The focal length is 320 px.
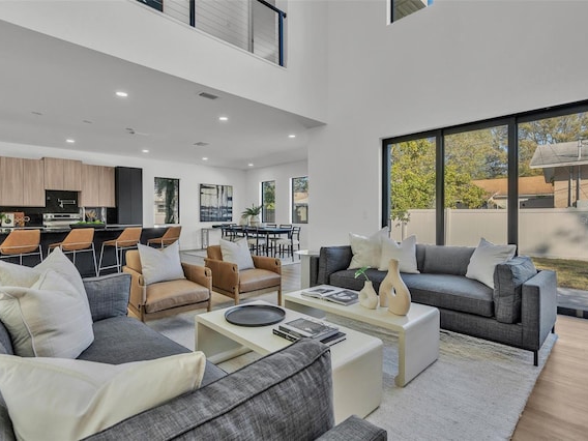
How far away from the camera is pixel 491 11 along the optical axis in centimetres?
389

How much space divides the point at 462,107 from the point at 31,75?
5.15 m

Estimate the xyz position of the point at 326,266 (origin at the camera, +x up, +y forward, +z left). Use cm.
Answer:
(-53, 372, -37)

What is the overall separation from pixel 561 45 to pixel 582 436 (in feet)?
12.2

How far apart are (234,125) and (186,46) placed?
78.0 inches

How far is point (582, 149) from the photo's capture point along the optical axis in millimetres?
3529

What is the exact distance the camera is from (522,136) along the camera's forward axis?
3848 millimetres

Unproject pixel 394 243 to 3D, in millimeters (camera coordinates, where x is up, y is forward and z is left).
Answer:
(-262, 3658, -1130)

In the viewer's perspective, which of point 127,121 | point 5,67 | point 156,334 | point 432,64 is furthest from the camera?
point 127,121

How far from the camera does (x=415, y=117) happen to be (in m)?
4.55

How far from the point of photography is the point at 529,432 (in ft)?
5.54

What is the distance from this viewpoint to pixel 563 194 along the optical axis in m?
3.61

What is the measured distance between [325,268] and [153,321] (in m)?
1.90

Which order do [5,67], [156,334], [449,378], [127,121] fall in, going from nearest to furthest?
1. [156,334]
2. [449,378]
3. [5,67]
4. [127,121]

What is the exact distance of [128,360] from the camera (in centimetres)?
148

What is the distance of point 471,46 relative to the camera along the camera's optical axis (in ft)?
13.3

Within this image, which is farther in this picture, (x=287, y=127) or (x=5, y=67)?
(x=287, y=127)

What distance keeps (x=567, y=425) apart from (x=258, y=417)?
199 cm

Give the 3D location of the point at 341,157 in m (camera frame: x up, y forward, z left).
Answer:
(1.03, 5.35, -0.77)

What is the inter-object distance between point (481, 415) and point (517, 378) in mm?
608

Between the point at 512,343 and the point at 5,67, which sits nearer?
the point at 512,343

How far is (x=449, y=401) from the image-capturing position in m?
1.92

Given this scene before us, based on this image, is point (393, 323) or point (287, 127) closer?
point (393, 323)
